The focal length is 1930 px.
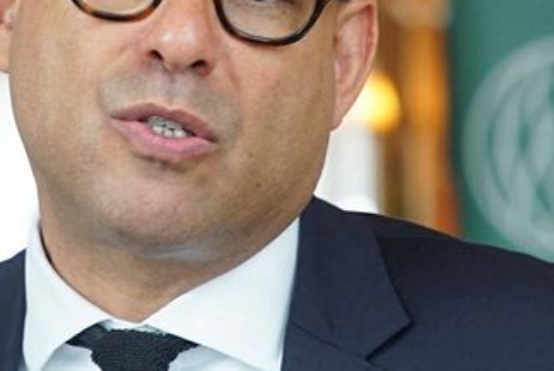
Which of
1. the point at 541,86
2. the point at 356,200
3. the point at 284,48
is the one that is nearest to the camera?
the point at 284,48

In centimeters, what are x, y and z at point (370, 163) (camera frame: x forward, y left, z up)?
(1638, -78, 19)

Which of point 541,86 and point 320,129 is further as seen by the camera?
point 541,86

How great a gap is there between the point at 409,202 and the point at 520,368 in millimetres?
13611

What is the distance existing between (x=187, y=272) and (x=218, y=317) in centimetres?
5

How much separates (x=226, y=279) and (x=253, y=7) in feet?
0.78

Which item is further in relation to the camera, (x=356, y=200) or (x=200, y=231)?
(x=356, y=200)

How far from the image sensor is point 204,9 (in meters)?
1.49

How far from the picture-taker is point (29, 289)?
5.62 ft

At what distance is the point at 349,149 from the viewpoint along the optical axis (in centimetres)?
1737

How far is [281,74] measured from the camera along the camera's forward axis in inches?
60.2

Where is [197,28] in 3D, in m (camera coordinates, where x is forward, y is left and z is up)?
(1.48, 0.06, 0.12)

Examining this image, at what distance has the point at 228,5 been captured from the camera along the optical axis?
1.52 m

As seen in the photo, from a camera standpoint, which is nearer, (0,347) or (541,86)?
(0,347)

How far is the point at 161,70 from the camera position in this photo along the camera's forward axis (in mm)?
1481

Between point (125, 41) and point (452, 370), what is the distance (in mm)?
376

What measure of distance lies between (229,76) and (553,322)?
0.33 meters

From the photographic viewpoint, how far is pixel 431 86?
15.3 m

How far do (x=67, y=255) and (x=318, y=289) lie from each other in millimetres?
217

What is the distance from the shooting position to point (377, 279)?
5.47 ft

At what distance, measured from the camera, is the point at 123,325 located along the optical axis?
164 cm

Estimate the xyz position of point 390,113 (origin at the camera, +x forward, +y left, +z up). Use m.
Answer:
(15.25, -0.89, 0.56)

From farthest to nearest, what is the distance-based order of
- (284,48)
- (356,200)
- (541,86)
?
(356,200) → (541,86) → (284,48)
